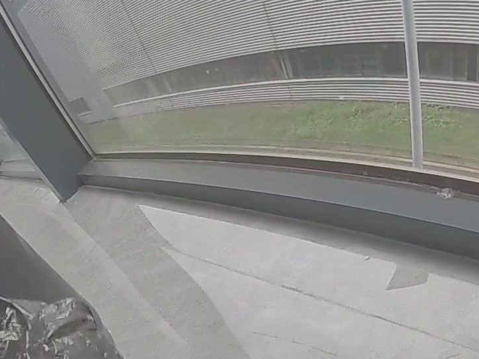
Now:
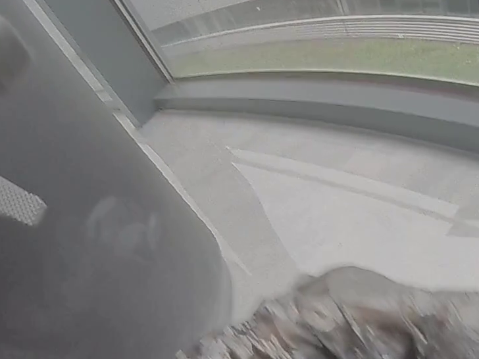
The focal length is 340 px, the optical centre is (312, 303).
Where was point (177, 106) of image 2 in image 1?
[98, 183]
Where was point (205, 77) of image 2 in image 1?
[120, 155]
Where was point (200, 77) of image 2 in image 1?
[116, 155]
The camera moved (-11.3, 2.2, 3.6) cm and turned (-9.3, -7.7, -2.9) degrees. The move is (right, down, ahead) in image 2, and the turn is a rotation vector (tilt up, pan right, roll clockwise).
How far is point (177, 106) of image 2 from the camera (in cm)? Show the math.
Same point in image 1: (98, 183)
Lens distortion: too large to triangulate
Depth by eye ~ 77.8 cm
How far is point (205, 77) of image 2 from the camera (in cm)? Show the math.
Same point in image 1: (120, 155)
Lens distortion: too large to triangulate
Depth by eye ~ 74.5 cm
